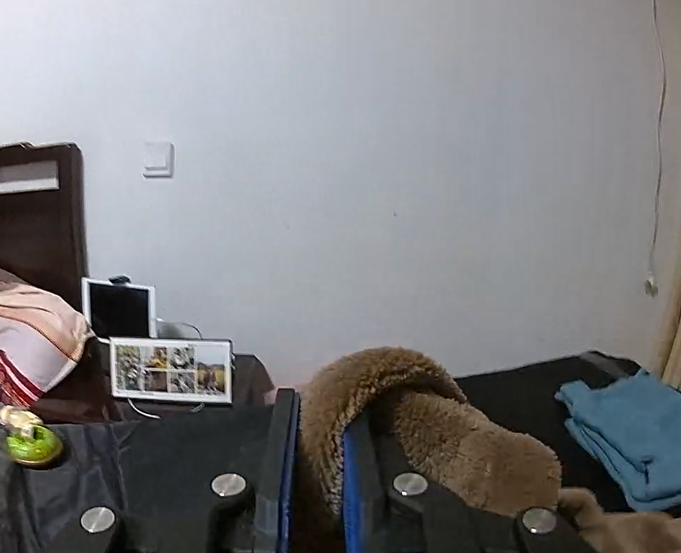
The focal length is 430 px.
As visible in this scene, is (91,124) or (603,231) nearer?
(91,124)

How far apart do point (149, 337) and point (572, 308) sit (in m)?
1.23

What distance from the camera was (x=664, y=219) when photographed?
1175mm

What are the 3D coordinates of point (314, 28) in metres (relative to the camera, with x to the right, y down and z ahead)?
(-0.060, -0.652, 0.997)

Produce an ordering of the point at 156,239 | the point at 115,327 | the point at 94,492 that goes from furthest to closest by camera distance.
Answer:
the point at 156,239 > the point at 115,327 > the point at 94,492

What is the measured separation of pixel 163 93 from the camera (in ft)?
3.34

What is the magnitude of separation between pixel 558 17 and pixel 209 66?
1.02 m

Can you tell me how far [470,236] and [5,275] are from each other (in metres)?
1.39

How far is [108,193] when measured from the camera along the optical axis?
107.3cm

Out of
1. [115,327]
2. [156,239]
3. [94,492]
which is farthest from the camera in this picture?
[156,239]

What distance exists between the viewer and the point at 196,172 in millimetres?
1077

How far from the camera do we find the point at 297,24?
99.1 centimetres

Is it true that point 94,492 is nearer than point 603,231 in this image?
Yes

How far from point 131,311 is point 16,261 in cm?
52.5

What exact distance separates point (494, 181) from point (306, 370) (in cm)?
75.8

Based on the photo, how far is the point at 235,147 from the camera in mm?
1067

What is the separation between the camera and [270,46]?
100.3 cm

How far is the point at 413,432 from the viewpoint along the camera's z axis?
115mm

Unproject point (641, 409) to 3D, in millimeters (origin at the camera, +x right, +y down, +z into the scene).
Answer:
(474, 200, 529)

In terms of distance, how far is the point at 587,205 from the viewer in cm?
115.3

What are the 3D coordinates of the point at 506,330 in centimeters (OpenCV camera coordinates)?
(50.5, 16.0, 123.0)

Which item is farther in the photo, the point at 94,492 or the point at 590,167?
the point at 590,167

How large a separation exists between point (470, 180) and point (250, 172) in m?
0.59
